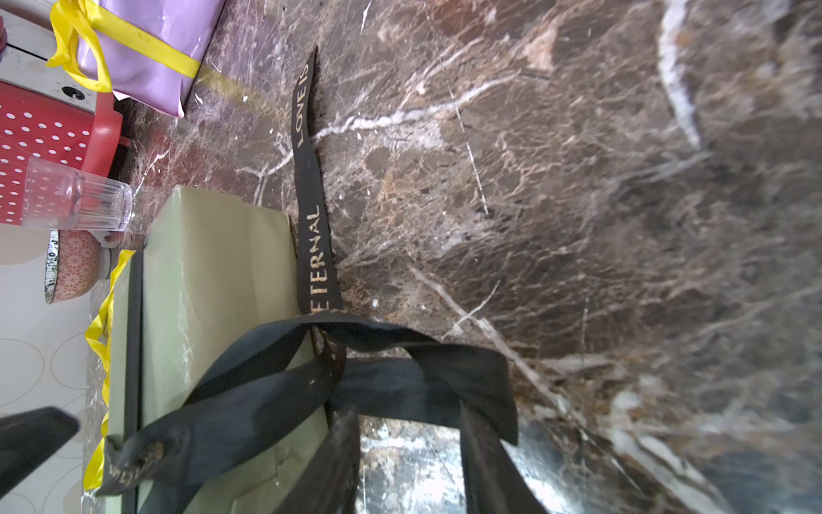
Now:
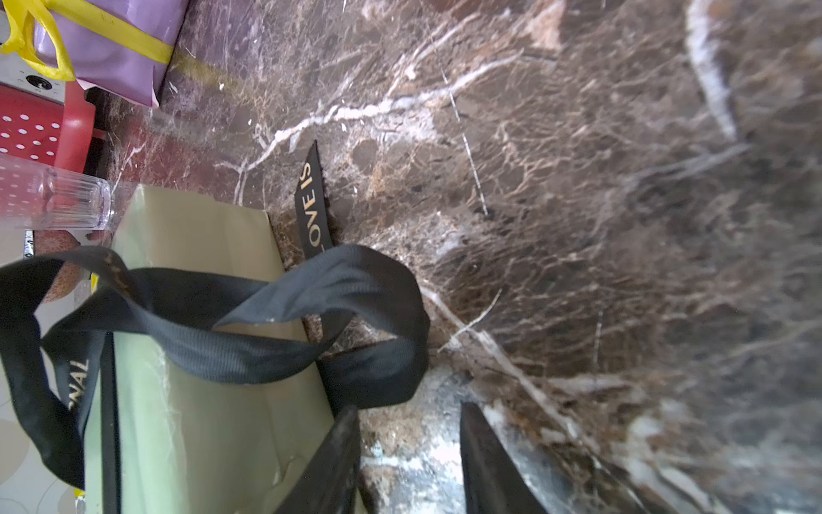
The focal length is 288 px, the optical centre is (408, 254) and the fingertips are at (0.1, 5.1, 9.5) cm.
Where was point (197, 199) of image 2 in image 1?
[226, 199]
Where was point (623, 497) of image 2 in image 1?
[607, 465]
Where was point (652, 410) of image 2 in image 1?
[632, 385]
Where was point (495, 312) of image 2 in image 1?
[493, 301]
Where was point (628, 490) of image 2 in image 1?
[611, 459]
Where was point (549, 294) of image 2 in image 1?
[542, 284]
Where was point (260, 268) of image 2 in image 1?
[277, 266]
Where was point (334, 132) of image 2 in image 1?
[350, 141]
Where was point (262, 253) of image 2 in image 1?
[280, 252]
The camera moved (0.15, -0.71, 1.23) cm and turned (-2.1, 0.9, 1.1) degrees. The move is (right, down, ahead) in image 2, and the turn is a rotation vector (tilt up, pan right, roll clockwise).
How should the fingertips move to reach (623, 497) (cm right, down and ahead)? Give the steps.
Same point in image 1: (607, 465)
Lens distortion: small
Corrected for the turn = (607, 465) rotated by (2.1, -0.9, -1.1) degrees = (599, 443)
Shift in y = 443 - 497 = -54 px
Pixels from centre = 443 - 254 = 189 px
Depth = (focal length · move down - pixels from centre · move ahead) / shift = (288 · (-0.71) - 189 · 1.23) / (-54) = (-204.48 - 232.47) / (-54) = -436.95 / (-54) = 8.1 cm
Right of the camera ≈ 6.0 cm
Down from the camera ≈ 6.4 cm
From the fingertips = (right, down, depth) - fingertips = (6.0, 6.4, 8.1) - (0.1, 5.1, 9.5) = (5.9, 1.3, -1.4) cm
Between the fingers? no
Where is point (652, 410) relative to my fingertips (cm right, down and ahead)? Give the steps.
Same point in image 1: (632, 385)
Lens distortion: small
Corrected for the turn = (632, 385) rotated by (2.1, -0.9, -1.1) degrees = (624, 367)
Shift in y = 367 - 410 = -43 px
Pixels from centre = 367 - 254 = 113 px
Depth = (focal length · move down - pixels from centre · move ahead) / shift = (288 · (-0.71) - 113 · 1.23) / (-43) = (-204.48 - 138.99) / (-43) = -343.47 / (-43) = 8.0 cm
Right of the camera ≈ 6.8 cm
Down from the camera ≈ 4.0 cm
From the fingertips = (right, down, depth) - fingertips = (6.8, 4.0, 8.0) - (0.1, 5.1, 9.5) = (6.7, -1.1, -1.5) cm
Between the fingers? no
